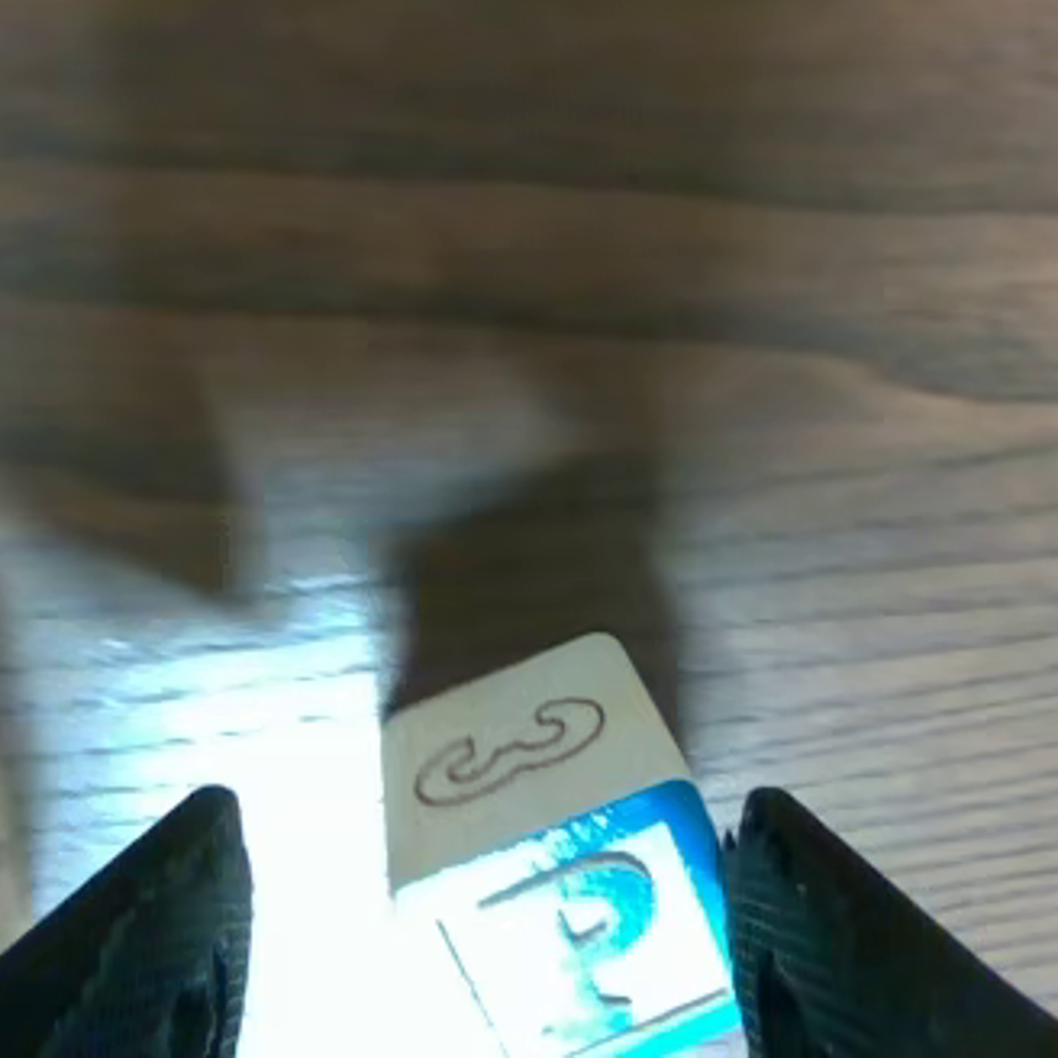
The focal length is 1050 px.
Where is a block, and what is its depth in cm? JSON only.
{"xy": [546, 814], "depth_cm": 9.6}
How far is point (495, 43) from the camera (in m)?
0.101
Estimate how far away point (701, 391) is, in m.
0.114
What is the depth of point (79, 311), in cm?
10.3
